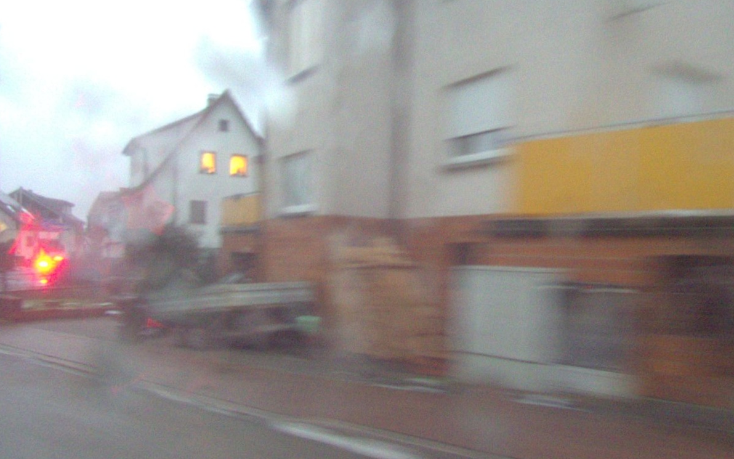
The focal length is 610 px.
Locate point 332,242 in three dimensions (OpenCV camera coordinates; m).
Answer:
(-0.61, 0.23, 10.98)

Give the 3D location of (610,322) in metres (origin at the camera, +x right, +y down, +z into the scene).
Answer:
(2.41, 0.90, 5.98)

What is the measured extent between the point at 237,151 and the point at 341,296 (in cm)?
2054

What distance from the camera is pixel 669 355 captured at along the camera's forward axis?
5.89m

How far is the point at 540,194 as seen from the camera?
7.24 metres

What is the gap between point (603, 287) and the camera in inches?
241

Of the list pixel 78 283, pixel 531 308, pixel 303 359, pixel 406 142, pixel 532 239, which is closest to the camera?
pixel 531 308

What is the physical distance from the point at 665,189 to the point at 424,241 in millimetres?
5163

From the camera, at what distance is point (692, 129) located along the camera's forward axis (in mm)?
6083

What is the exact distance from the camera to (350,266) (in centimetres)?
1058

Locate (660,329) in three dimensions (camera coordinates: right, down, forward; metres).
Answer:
(2.97, 0.98, 6.08)

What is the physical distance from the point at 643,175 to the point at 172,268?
17.1 metres

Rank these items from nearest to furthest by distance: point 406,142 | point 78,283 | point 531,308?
point 531,308 < point 406,142 < point 78,283

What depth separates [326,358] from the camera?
1005 centimetres

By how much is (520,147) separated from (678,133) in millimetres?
3085

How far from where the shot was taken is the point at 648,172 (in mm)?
6335

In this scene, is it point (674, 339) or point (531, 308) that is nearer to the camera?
point (674, 339)

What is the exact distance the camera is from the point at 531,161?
731 cm

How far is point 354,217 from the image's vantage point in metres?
11.2

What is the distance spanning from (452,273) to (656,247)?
4530 millimetres

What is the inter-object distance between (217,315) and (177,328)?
109 cm

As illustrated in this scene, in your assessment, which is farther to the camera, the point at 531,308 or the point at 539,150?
the point at 539,150

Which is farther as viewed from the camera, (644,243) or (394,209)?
(394,209)
